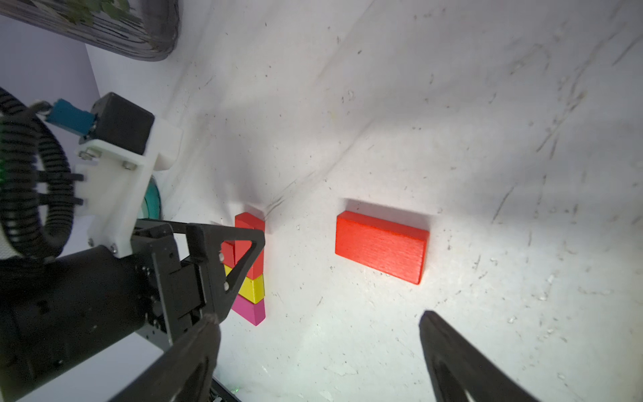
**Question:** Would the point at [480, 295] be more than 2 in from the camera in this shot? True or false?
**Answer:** True.

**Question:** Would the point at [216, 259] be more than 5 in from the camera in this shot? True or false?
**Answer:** True.

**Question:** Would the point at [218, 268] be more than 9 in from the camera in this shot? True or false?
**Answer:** False.

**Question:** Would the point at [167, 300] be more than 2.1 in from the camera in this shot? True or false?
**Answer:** True.

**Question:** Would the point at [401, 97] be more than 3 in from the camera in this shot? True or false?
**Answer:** True.

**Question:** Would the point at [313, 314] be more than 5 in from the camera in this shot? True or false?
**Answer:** True.

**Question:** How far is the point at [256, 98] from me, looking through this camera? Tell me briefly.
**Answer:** Depth: 7.8 in.

